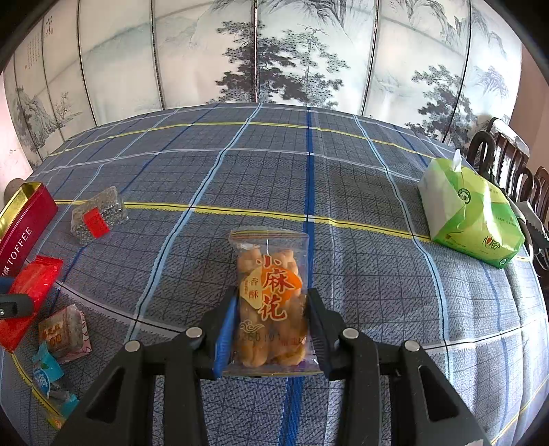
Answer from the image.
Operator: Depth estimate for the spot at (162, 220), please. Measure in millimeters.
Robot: 169 millimeters
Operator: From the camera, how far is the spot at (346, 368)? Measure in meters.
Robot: 0.062 meters
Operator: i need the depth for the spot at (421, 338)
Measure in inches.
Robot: 4.0 inches
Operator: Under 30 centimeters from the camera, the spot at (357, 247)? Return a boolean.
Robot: True
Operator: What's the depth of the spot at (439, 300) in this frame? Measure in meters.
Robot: 0.118 meters
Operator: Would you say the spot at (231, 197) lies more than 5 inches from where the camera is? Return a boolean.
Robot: True
